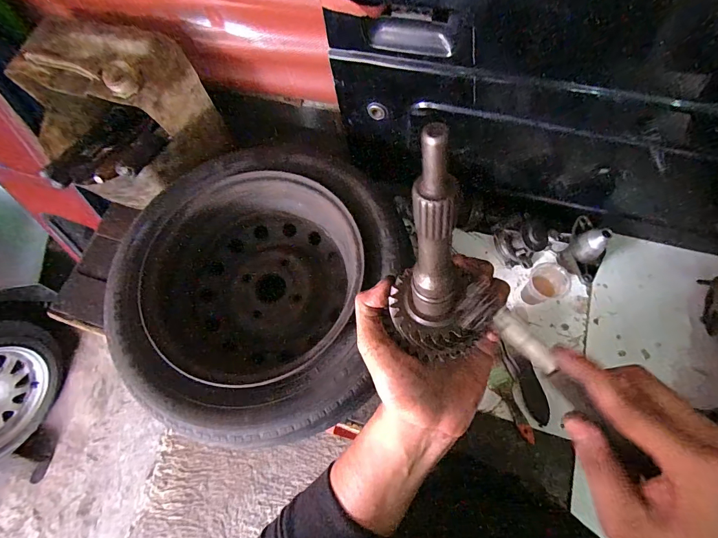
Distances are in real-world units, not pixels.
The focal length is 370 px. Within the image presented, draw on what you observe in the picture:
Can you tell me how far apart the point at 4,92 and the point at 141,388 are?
0.663 meters

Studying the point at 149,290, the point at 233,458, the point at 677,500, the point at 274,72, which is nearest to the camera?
the point at 677,500

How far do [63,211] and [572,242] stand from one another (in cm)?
137.9

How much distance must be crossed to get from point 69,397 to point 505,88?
6.119 feet

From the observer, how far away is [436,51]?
52.9 centimetres

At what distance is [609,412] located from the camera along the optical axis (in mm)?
199

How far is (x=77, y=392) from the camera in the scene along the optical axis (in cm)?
147.8

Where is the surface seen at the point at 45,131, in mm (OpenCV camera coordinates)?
(-635, -277, 755)

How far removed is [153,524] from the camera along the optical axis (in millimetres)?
1200

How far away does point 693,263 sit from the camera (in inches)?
27.83

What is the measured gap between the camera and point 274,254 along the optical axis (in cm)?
73.8

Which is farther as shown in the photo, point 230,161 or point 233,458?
point 233,458

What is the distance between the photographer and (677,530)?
183 mm

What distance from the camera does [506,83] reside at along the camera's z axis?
1.768ft

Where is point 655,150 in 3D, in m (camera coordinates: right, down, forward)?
(0.443, -0.176, 0.557)

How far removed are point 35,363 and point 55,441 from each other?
0.318 meters

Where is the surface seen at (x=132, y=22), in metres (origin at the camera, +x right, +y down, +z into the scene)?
(-0.420, -0.457, 0.699)

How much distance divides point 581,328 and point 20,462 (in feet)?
6.434

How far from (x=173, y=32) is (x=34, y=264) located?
1.249 m

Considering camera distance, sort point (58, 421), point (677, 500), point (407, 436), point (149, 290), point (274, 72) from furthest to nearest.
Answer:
point (58, 421)
point (274, 72)
point (149, 290)
point (407, 436)
point (677, 500)

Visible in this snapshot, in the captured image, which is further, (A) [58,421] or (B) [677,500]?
(A) [58,421]

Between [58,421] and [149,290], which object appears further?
[58,421]

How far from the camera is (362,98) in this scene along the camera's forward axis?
0.646 meters
